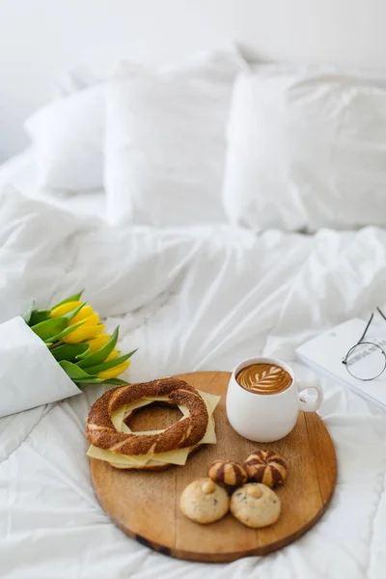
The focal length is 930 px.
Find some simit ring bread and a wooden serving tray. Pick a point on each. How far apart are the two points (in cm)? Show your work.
Simit ring bread: pixel (148, 441), depth: about 119.6 cm
Wooden serving tray: pixel (224, 536), depth: about 110.4 cm
Offset across the image: about 13.6 cm
Depth offset = 119.6 - 110.4 = 9.2 cm
Distance = sqrt(offset across the image^2 + depth offset^2) = sqrt(13.6^2 + 9.2^2) = 16.4 cm
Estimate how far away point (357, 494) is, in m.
1.180
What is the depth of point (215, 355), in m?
1.443
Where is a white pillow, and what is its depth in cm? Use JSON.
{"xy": [169, 142], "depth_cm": 201.3}
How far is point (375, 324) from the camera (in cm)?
149.8
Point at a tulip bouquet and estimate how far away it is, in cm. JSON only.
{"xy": [79, 342], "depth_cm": 138.0}
